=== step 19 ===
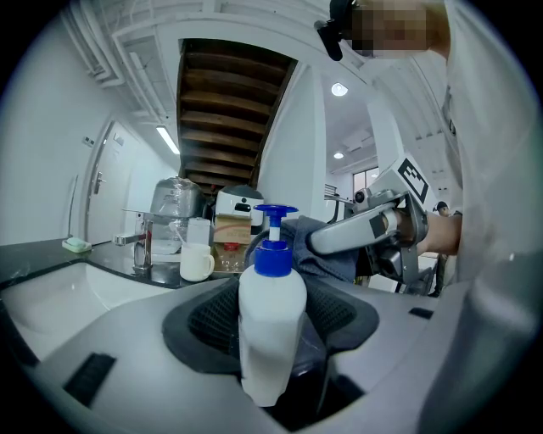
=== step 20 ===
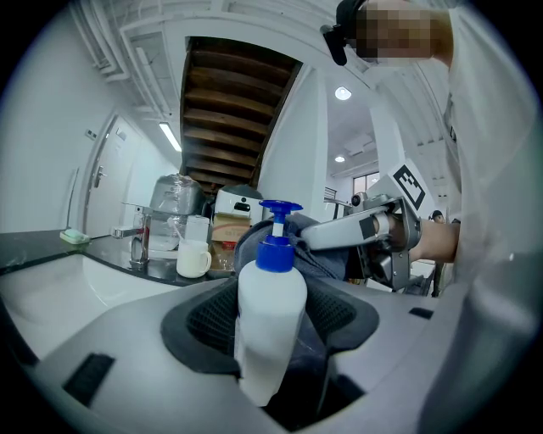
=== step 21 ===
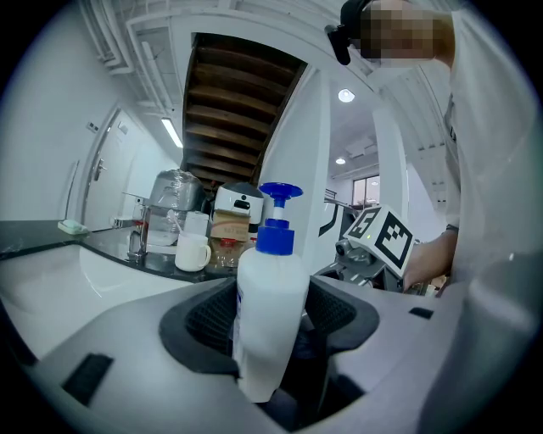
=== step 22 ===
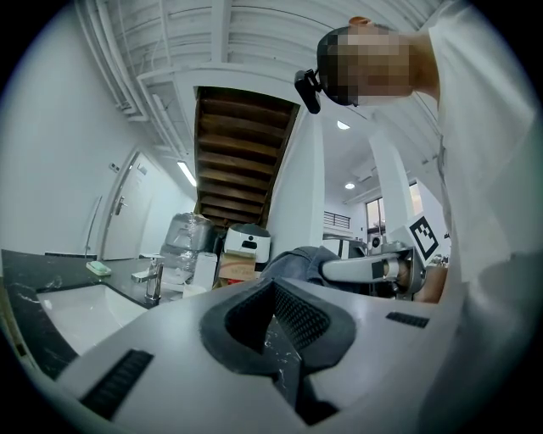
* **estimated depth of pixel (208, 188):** 2.1 metres
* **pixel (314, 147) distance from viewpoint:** 1.0 metres
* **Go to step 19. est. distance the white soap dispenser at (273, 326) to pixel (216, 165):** 2.4 metres
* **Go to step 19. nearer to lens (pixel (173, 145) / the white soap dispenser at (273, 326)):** The white soap dispenser at (273, 326)
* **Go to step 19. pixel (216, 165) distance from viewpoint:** 2.0 metres
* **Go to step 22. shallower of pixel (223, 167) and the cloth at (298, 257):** The cloth at (298, 257)
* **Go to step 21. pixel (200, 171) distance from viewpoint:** 2.1 metres
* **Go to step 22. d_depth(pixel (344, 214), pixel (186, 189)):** 2.9 metres
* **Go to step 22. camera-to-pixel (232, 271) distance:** 1.0 metres
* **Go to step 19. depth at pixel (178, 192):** 1.2 metres
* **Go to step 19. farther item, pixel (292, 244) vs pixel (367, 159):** Pixel (367, 159)
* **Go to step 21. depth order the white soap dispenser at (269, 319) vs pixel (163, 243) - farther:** Pixel (163, 243)
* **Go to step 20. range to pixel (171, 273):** 0.3 metres
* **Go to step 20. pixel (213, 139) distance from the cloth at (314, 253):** 2.0 metres
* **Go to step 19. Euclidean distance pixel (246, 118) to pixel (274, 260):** 2.0 metres
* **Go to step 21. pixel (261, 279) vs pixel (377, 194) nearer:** Pixel (261, 279)
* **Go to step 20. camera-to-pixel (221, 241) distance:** 1.0 metres
